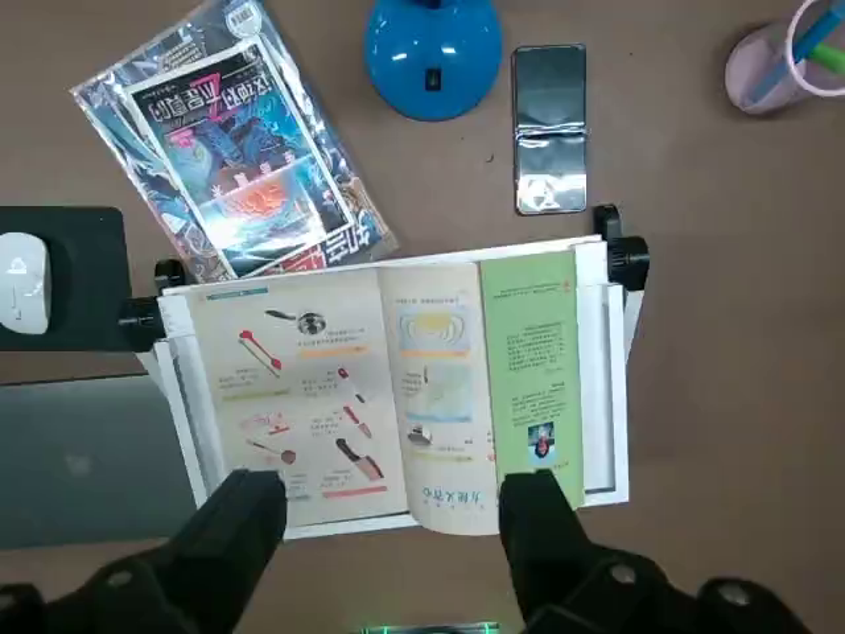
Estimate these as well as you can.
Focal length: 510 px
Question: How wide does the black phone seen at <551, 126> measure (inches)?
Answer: 3.0 in.

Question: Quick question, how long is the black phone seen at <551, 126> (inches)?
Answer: 6.6 in.

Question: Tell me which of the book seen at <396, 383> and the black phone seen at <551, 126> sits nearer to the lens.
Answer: The book.

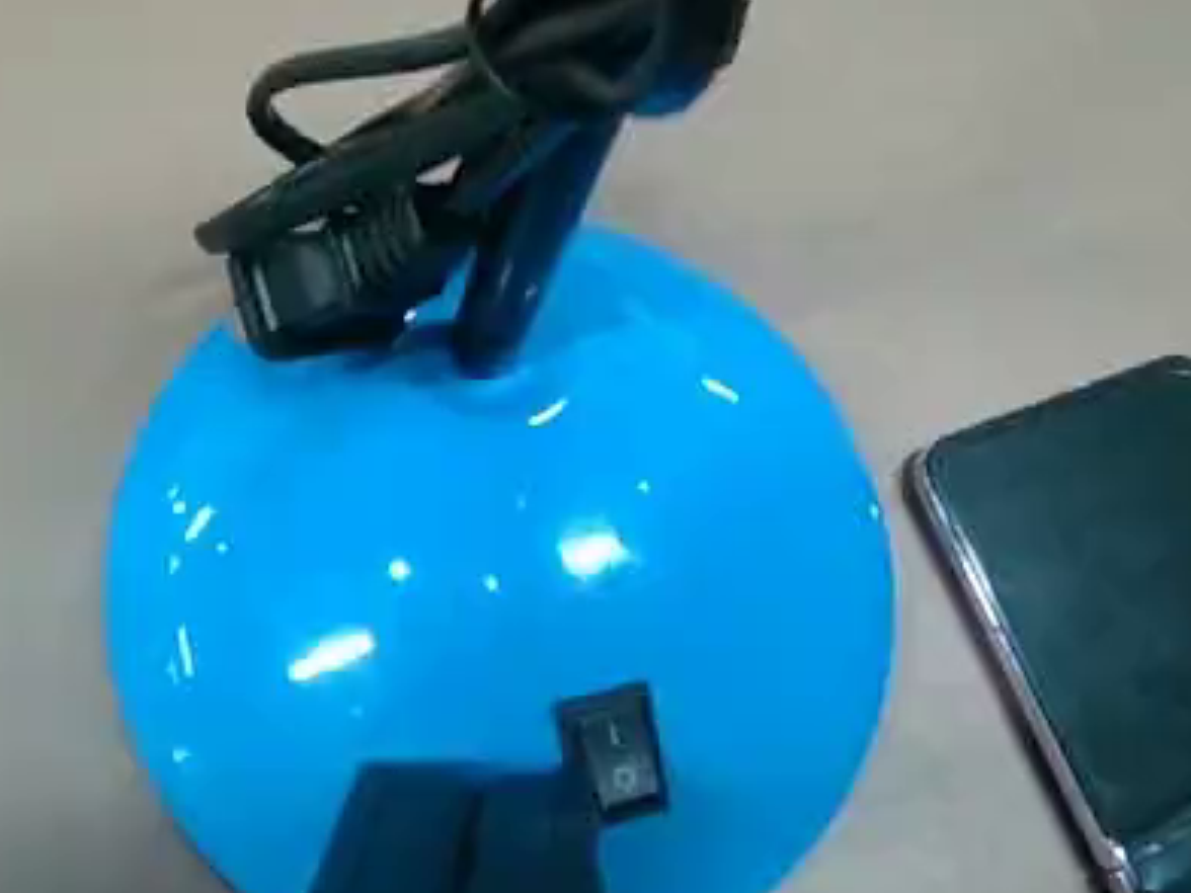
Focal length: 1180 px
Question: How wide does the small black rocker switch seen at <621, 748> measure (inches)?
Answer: 0.6 in.

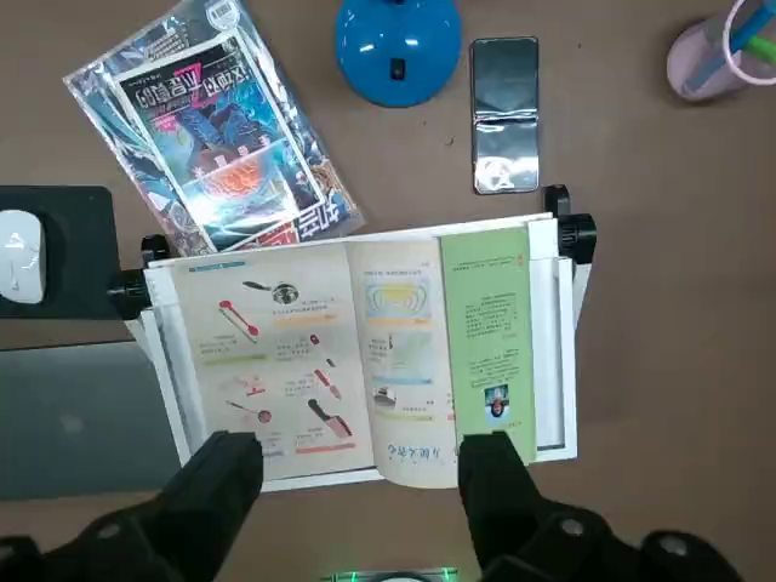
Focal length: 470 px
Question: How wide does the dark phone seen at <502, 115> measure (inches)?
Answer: 3.0 in.

